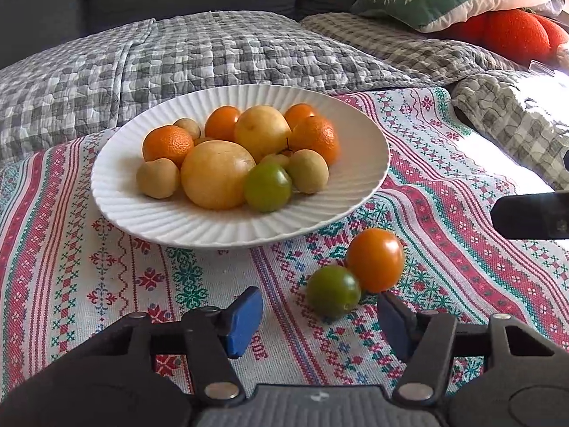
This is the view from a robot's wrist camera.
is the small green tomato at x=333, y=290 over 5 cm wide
No.
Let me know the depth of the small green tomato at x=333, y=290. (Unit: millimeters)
About 159 mm.
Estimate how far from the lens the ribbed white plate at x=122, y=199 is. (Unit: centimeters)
About 17.5 cm.
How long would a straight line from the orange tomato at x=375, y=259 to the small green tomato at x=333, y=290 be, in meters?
About 0.029 m.
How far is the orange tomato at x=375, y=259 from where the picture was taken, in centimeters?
About 17.1 cm.
